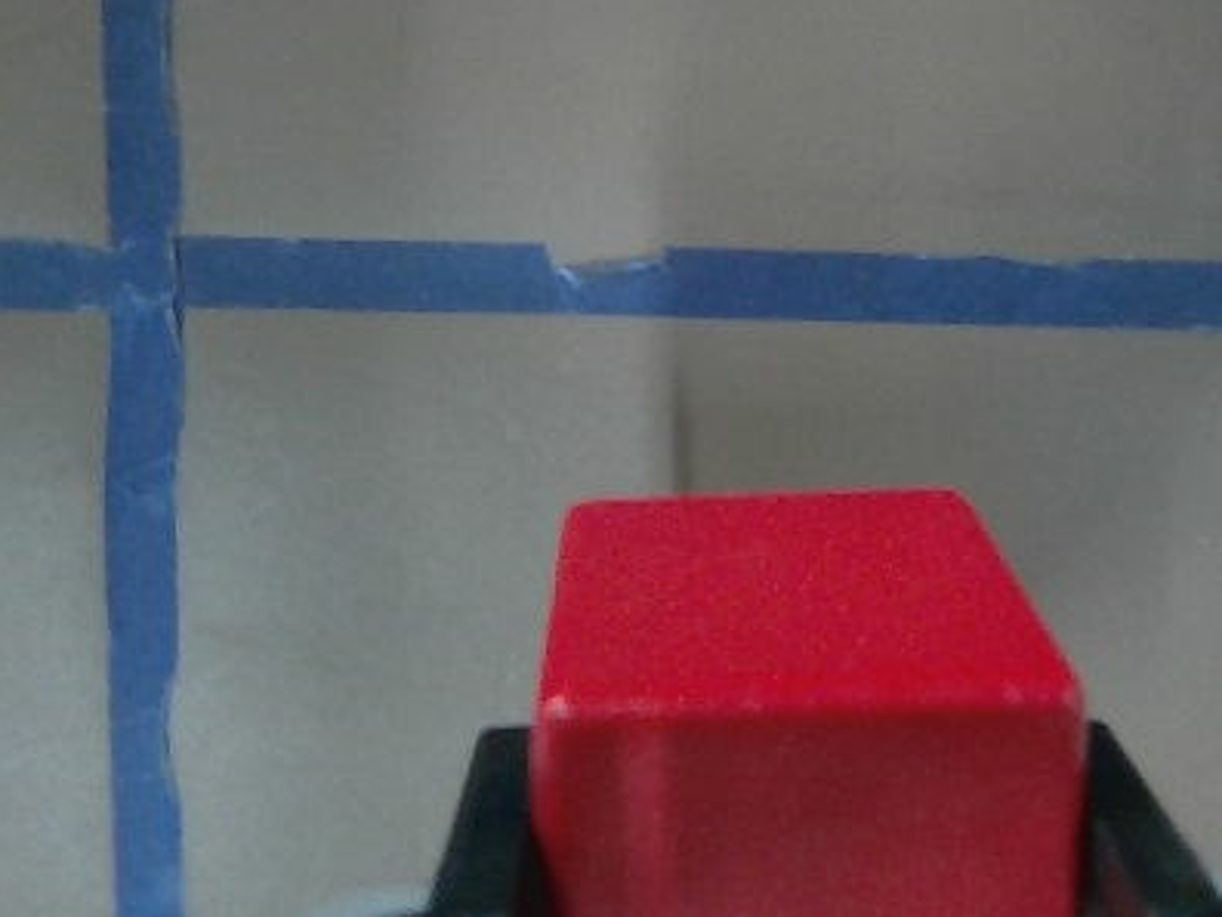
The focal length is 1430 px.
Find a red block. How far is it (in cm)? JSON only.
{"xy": [806, 761], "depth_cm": 12.5}
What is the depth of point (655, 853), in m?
0.126
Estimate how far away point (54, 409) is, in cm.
19.6
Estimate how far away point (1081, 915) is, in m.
0.137
